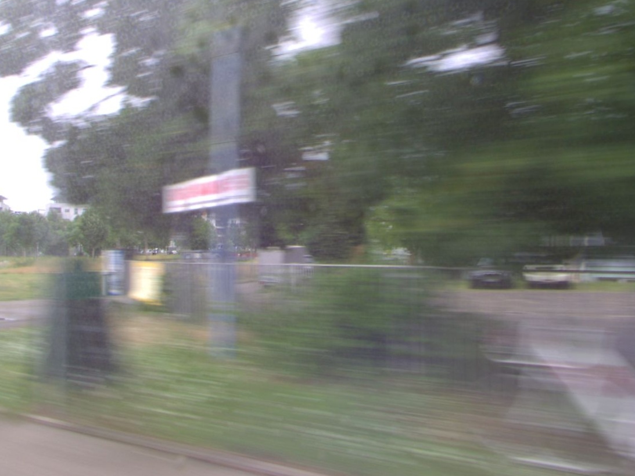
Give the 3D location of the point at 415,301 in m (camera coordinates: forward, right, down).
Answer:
(5.77, 0.97, 0.61)

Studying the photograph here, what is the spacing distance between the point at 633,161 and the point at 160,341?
226 inches

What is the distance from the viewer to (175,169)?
966cm

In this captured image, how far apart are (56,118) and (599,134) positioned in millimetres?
3852

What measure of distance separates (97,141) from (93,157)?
1.45 m

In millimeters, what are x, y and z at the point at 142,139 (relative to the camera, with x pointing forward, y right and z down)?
(11032, -3451, -1879)

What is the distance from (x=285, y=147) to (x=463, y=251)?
6.00 m

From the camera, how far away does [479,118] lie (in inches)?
188

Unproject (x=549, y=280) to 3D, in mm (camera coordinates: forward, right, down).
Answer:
(4139, 1605, 289)

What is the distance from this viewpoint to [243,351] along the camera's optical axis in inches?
256

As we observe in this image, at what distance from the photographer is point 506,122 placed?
5298 mm

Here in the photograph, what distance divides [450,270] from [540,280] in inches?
43.3

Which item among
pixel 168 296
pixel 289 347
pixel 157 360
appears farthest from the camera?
pixel 168 296

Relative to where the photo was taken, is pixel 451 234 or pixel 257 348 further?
pixel 257 348

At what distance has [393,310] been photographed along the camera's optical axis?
21.6ft

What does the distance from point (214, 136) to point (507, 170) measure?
21.0 feet

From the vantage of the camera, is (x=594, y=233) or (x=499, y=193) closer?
(x=499, y=193)

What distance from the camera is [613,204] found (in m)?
3.33

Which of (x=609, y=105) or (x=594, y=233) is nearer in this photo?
(x=609, y=105)

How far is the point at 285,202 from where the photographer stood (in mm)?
8851

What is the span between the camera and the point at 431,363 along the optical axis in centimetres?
618

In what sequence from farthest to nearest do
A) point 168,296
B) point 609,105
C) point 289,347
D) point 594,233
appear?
point 168,296, point 289,347, point 594,233, point 609,105

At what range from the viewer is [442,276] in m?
5.12
